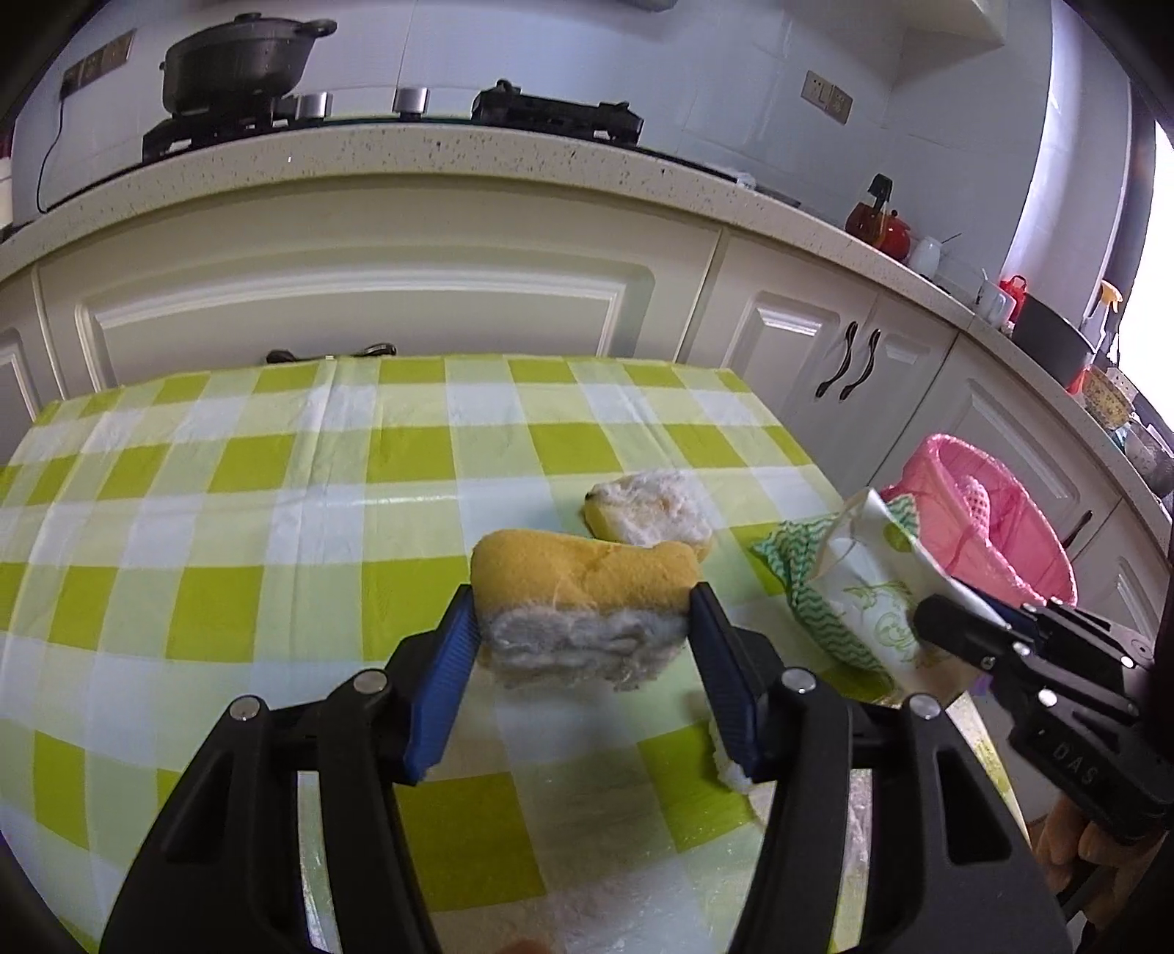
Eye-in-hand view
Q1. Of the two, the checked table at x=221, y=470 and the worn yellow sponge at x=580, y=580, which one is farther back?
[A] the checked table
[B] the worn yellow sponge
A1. [A]

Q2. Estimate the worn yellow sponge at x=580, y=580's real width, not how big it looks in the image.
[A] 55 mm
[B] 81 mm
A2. [A]

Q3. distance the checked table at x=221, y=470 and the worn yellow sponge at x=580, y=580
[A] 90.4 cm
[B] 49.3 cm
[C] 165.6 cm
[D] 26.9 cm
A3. [D]

